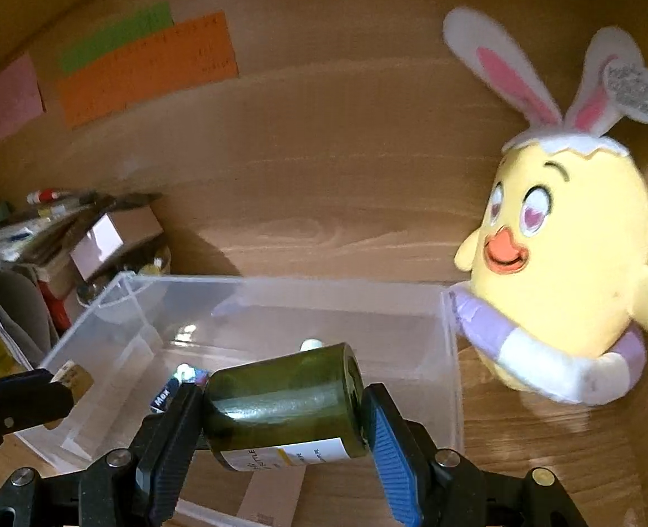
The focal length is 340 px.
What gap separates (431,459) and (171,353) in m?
0.27

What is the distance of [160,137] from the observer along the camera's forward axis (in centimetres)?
28.8

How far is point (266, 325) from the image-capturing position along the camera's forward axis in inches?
10.01

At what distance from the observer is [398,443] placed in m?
0.08

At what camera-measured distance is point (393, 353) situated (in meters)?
0.25

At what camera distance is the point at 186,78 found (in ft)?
0.84

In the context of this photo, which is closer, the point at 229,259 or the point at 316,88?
the point at 316,88

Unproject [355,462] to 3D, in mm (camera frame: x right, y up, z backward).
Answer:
(23, -121, -186)

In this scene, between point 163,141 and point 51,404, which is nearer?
point 51,404

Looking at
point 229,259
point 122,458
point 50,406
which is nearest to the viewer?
point 122,458

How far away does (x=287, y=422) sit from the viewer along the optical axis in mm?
96

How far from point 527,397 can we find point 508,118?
220mm

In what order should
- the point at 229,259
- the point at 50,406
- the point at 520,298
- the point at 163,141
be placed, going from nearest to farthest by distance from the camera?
1. the point at 50,406
2. the point at 520,298
3. the point at 163,141
4. the point at 229,259

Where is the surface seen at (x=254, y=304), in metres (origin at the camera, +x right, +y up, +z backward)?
(-0.050, -0.029, -0.243)

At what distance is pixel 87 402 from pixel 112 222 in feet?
0.52

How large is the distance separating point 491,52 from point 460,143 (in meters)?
0.09

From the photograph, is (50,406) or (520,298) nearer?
(50,406)

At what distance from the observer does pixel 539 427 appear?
189 millimetres

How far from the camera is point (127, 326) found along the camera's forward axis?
10.14 inches

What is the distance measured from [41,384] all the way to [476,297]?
0.25m

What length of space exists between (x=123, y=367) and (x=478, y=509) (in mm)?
283

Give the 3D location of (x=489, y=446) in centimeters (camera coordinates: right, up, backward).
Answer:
(11.5, -11.5, -18.5)

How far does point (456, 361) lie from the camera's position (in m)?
0.16
